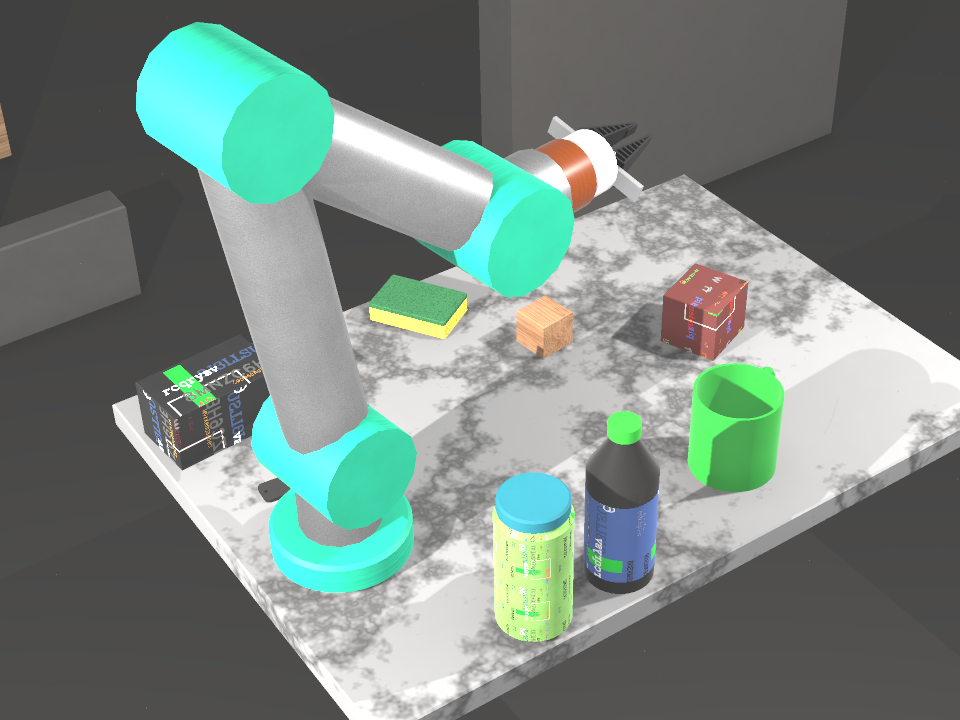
Seen from the camera, the spot at pixel (592, 115) lies at a depth of 3.42 m.
Measured from the camera, the box at pixel (704, 311) is 1.80 m away.
For the spot at pixel (384, 707) versus the sponge at pixel (418, 306), closer to the camera is the spot at pixel (384, 707).
